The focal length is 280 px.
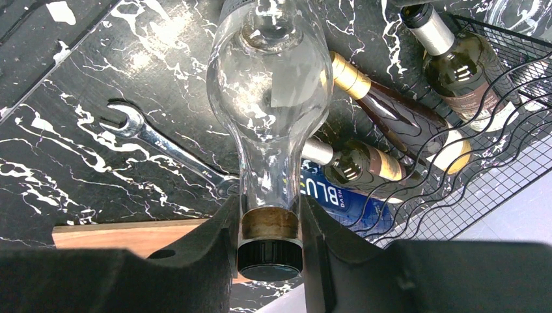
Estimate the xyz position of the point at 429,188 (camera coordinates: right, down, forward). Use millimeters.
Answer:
(342, 66, 629)

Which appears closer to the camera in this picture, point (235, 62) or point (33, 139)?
point (235, 62)

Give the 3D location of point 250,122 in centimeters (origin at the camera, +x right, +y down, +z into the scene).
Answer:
(-1.4, -2.0, 15.4)

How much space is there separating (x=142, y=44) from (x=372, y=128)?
0.339 meters

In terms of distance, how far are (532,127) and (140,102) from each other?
0.739 m

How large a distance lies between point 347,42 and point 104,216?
1.353 feet

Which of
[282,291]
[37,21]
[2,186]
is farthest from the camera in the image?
[282,291]

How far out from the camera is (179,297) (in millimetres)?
49

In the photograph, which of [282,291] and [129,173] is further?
[282,291]

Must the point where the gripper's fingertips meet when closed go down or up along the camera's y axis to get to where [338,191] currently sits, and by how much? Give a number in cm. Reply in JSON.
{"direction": "down", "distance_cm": 3.2}

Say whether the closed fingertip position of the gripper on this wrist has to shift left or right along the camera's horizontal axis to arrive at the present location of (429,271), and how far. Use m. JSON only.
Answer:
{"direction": "right", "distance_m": 0.019}

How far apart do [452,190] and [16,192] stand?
80.6 cm

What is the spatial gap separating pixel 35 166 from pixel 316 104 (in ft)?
1.171

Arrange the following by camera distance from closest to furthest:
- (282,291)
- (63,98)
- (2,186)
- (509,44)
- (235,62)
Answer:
(235,62) < (63,98) < (2,186) < (509,44) < (282,291)

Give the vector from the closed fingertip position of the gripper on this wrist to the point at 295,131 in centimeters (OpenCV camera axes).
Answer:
(1.2, -3.4, 0.0)

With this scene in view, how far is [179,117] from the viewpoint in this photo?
34.2 centimetres

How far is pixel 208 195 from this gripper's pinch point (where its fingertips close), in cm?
31.5

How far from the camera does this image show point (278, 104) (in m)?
0.151

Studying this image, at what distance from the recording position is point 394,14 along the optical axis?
13.16 inches

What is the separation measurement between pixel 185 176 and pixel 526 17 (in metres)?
0.527

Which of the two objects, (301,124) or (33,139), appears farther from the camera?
(33,139)

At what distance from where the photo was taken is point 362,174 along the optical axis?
389mm

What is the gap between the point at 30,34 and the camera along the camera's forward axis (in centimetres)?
25.5

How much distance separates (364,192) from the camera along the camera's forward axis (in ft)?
1.385

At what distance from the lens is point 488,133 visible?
55.3 cm

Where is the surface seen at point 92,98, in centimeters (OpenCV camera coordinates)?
(-19.7, -6.5, 29.9)

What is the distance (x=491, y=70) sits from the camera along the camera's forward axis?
0.333 metres
